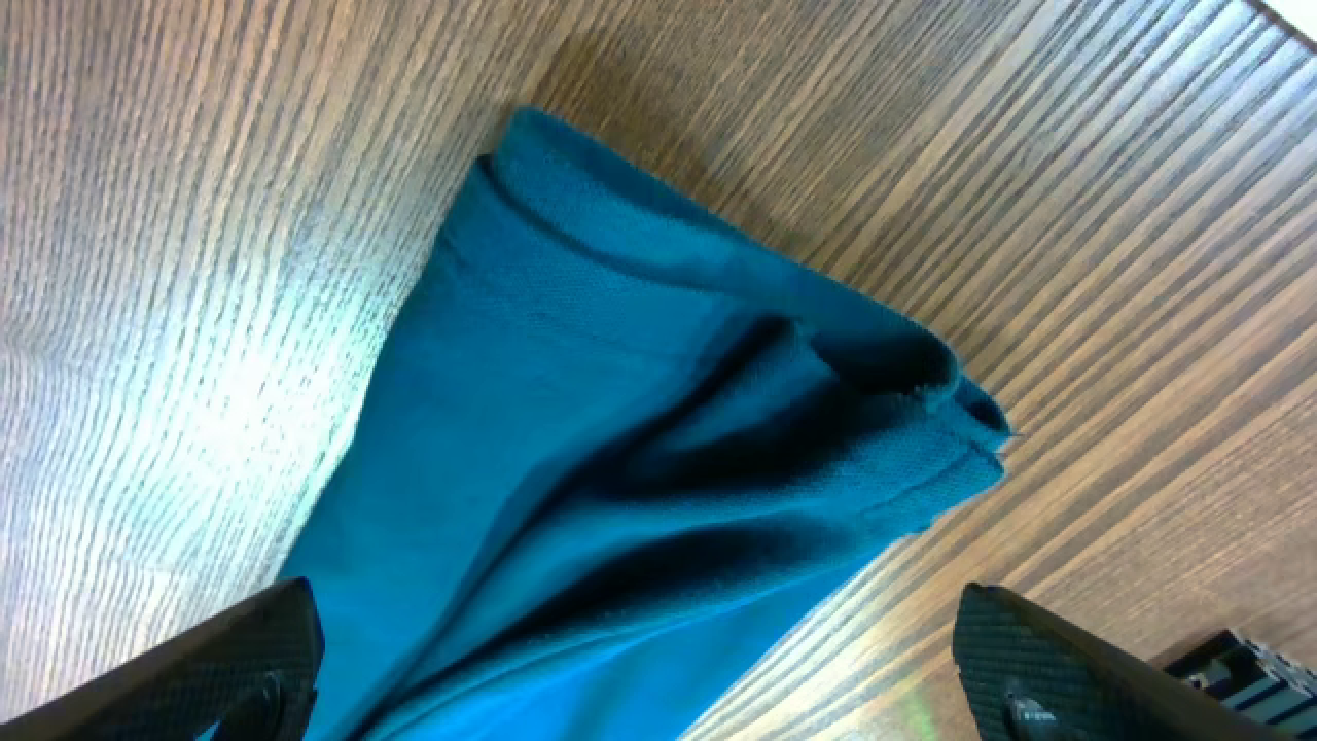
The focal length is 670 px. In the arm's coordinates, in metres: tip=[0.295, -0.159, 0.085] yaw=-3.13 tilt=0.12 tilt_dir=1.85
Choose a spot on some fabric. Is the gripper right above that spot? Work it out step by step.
Fabric: pixel (665, 429)
Going straight down, the gripper lands at: (643, 344)
Offset right in the picture ≈ 0.006 m
Offset up in the picture ≈ -0.027 m
Picture right, in the arm's axes = (cos(yaw), sin(yaw)) = (cos(-3.13), sin(-3.13)) = (-1.000, -0.012)
Picture up, in the arm's axes = (-sin(yaw), cos(yaw)) = (0.012, -1.000)
Move = offset right * picture right + offset up * picture up = 0.006 * (-1.000, -0.012) + (-0.027) * (0.012, -1.000) = (-0.006, 0.027) m
New position = tip + move = (0.295, -0.159) + (-0.006, 0.027) = (0.289, -0.132) m
Length of the move = sqrt((-0.006)^2 + 0.027^2) = 0.028 m
Lined up (within 0.02 m)? 0.028 >= 0.02, so no
